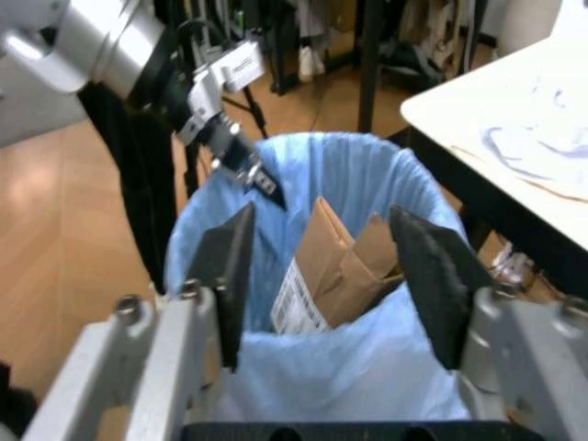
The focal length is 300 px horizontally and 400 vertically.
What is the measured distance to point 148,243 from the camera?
85.4cm

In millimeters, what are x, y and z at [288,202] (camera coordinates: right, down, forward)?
(-5, -16, 371)

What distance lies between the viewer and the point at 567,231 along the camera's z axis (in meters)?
0.247

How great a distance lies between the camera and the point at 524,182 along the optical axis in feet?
0.929

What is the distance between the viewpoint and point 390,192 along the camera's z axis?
305mm

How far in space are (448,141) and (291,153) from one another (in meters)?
0.178

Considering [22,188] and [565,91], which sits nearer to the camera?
[565,91]

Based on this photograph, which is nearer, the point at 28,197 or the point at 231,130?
the point at 231,130

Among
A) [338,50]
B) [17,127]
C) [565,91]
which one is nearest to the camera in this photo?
[565,91]

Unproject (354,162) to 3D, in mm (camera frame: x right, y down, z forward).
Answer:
(70, -48, 333)

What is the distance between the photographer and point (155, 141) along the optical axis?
0.731 metres

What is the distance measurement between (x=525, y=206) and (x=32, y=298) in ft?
5.176

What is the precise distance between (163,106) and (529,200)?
0.366 m

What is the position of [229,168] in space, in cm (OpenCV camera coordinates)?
(-7.0, -4.2, 33.4)

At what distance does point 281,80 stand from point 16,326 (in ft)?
5.675

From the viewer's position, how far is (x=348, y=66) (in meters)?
2.423

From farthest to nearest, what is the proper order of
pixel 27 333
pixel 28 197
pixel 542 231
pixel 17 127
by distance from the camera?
pixel 17 127, pixel 28 197, pixel 27 333, pixel 542 231

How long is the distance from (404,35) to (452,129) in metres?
1.897

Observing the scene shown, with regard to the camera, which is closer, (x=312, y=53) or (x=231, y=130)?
(x=231, y=130)

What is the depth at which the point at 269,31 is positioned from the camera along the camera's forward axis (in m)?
2.068

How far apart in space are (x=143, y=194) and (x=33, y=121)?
1.740m

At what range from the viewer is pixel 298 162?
35.8 centimetres

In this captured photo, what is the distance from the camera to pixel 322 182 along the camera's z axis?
359 millimetres
